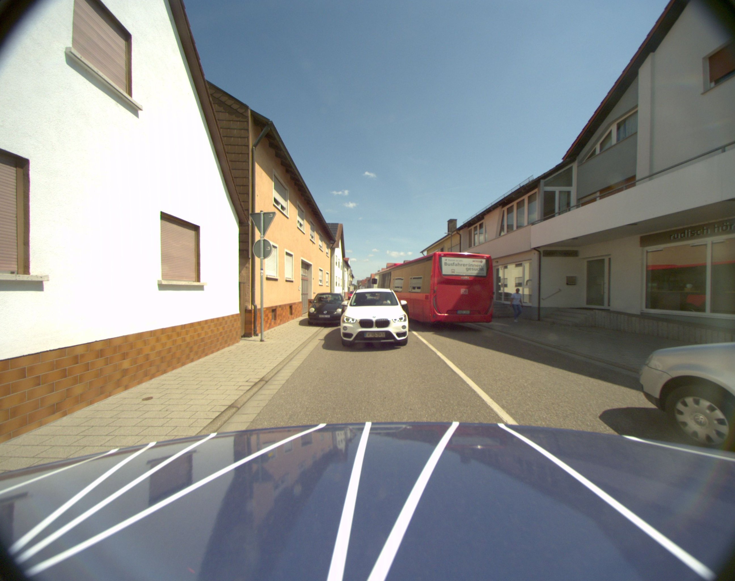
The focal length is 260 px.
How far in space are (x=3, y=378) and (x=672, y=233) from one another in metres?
15.1

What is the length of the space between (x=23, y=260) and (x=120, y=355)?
1.60m

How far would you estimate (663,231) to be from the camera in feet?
27.3

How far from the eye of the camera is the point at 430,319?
9442 millimetres

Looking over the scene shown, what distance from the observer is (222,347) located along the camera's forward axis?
21.2 ft

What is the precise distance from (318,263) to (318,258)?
0.47m

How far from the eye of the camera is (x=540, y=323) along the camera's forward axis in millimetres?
12260

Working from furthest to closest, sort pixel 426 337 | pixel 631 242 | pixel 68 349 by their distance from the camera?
pixel 631 242
pixel 426 337
pixel 68 349

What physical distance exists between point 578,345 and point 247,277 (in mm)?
10552

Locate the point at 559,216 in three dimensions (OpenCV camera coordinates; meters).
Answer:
(9.23, -3.72, 12.51)

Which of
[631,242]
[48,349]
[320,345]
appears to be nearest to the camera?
[48,349]

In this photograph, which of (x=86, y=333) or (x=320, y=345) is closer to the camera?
(x=86, y=333)

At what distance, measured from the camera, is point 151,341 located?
14.0 feet

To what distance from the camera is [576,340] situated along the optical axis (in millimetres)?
8685

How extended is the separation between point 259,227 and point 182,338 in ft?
12.2

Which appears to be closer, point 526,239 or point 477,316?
point 477,316

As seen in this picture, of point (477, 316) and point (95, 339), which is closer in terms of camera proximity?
point (95, 339)

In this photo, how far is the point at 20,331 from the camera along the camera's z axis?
2667 millimetres

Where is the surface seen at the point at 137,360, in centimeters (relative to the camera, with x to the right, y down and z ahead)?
(-360, 104, 402)

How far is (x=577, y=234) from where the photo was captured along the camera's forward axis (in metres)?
9.61

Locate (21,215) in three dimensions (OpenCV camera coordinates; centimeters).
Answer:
(-361, -80, 268)

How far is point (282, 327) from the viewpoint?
11141 mm

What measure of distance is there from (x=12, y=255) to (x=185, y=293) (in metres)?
2.42
